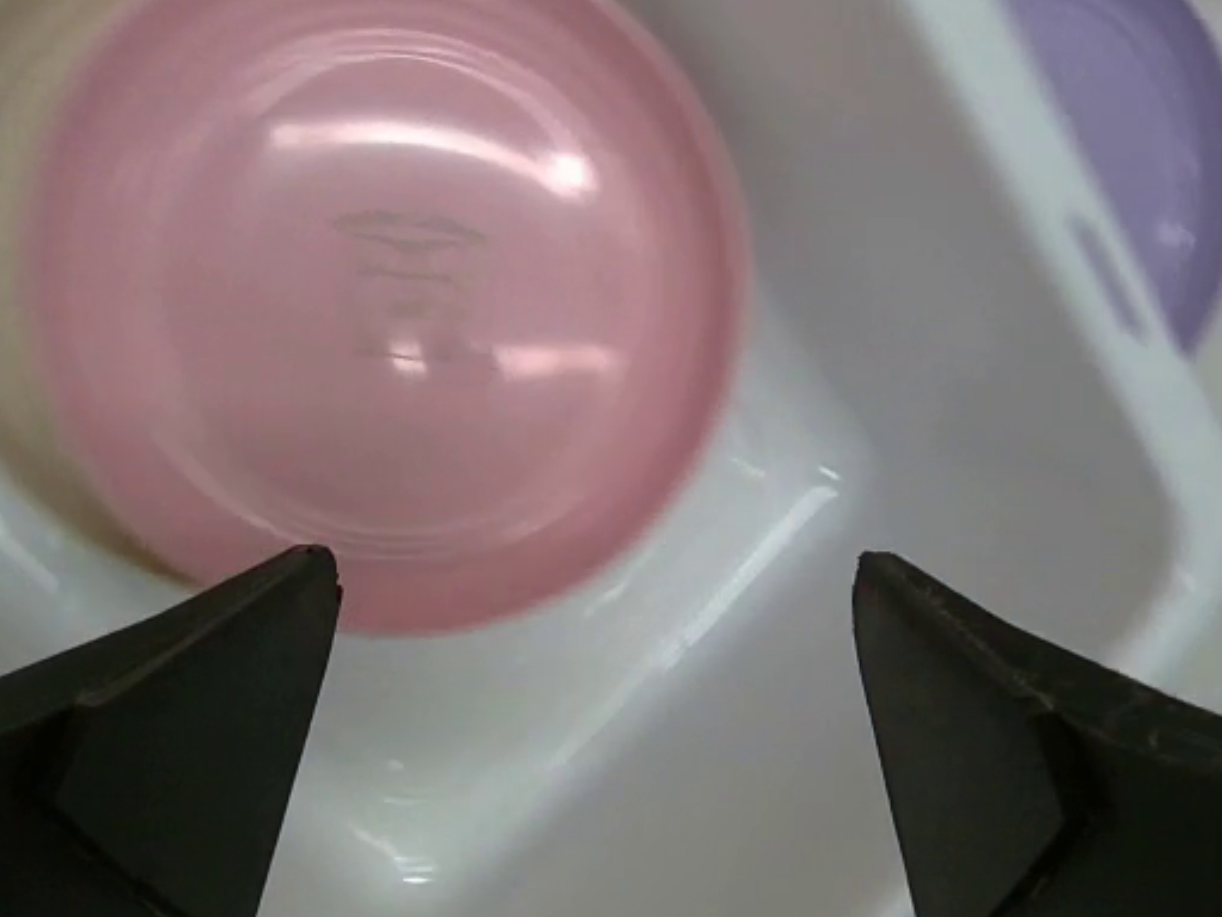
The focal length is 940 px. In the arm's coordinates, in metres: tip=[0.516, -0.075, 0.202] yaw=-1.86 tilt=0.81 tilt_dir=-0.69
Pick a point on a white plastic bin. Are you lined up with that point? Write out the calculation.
White plastic bin: at (597, 810)
Where the gripper would land if lowered straight down: (436, 461)
Gap right in the image ≈ 0.066 m
Gap up in the image ≈ -0.146 m
Image right, in the arm's axes = (cos(yaw), sin(yaw)) = (cos(-1.86), sin(-1.86)) = (-0.285, -0.958)
Image up, in the arm's axes = (-sin(yaw), cos(yaw)) = (0.958, -0.285)
Move = gap right * image right + gap up * image up = 0.066 * (-0.285, -0.958) + (-0.146) * (0.958, -0.285) = (-0.159, -0.022) m
Target = tip + move = (0.516, -0.075) + (-0.159, -0.022) = (0.357, -0.097) m
Distance to move = sqrt((-0.159)^2 + (-0.022)^2) = 0.161 m
Lined up (within 0.02 m)? 0.161 >= 0.02, so no
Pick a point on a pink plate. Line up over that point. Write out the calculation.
Pink plate: at (390, 232)
Where the gripper would land if lowered straight down: (436, 461)
Gap right in the image ≈ -0.011 m
Gap up in the image ≈ 0.064 m
Image right, in the arm's axes = (cos(yaw), sin(yaw)) = (cos(-1.86), sin(-1.86)) = (-0.285, -0.958)
Image up, in the arm's axes = (-sin(yaw), cos(yaw)) = (0.958, -0.285)
Move = gap right * image right + gap up * image up = -0.011 * (-0.285, -0.958) + 0.064 * (0.958, -0.285) = (0.064, -0.008) m
Target = tip + move = (0.516, -0.075) + (0.064, -0.008) = (0.580, -0.083) m
Distance to move = sqrt(0.064^2 + (-0.008)^2) = 0.064 m
Lined up to begin with (within 0.02 m)? 0.064 >= 0.02, so no
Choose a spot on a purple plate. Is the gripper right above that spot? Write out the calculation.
Purple plate: at (1127, 53)
Where the gripper would land if lowered straight down: (436, 461)
Gap right in the image ≈ 0.307 m
Gap up in the image ≈ 0.154 m
Image right, in the arm's axes = (cos(yaw), sin(yaw)) = (cos(-1.86), sin(-1.86)) = (-0.285, -0.958)
Image up, in the arm's axes = (-sin(yaw), cos(yaw)) = (0.958, -0.285)
Move = gap right * image right + gap up * image up = 0.307 * (-0.285, -0.958) + 0.154 * (0.958, -0.285) = (0.060, -0.338) m
Target = tip + move = (0.516, -0.075) + (0.060, -0.338) = (0.576, -0.413) m
Distance to move = sqrt(0.060^2 + (-0.338)^2) = 0.343 m
Lined up (within 0.02 m)? 0.343 >= 0.02, so no
